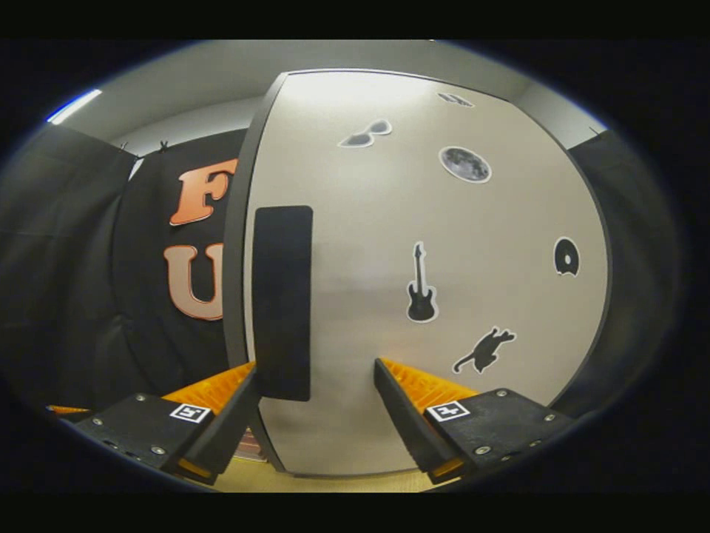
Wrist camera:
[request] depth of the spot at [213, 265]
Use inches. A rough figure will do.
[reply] 25 inches
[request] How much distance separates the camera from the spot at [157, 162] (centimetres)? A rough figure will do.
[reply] 45 centimetres
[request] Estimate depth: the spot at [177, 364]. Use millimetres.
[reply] 465 millimetres
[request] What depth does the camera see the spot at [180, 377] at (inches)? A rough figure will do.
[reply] 17 inches
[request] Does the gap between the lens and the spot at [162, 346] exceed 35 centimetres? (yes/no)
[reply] yes
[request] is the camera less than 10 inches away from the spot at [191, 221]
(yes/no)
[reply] no
